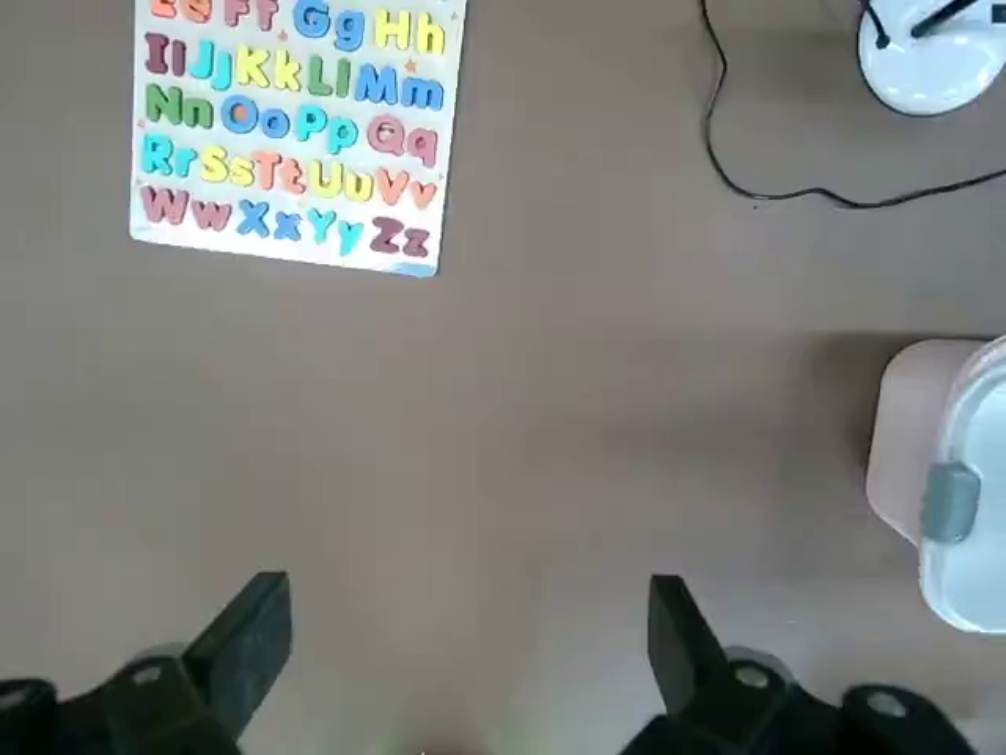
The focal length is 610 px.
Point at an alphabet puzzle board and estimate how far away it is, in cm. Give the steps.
Position in the image: (294, 118)
Edges: (134, 130), (451, 138)
Size in the image = sqrt((451 - 134)**2 + (138 - 130)**2) = 317 px
True size ~ 30.0 cm
Distance from the camera = focal length * true size / size in the image = 610 * 30.0 / 317 = 57.7 cm
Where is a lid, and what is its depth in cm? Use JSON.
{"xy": [962, 549], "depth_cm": 50.2}
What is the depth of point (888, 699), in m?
0.089
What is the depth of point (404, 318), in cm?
60.9
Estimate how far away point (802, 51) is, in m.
0.567
